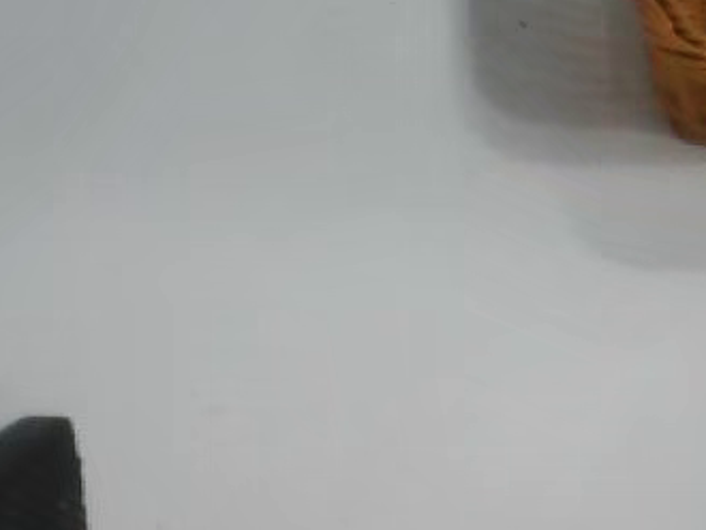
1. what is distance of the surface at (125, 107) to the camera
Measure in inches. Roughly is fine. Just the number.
17
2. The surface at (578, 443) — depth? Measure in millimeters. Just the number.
358
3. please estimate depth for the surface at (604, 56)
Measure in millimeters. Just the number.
455
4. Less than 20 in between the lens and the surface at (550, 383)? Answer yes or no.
yes
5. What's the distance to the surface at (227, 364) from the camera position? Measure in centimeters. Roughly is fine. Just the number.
38
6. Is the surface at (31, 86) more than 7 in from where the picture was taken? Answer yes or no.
yes
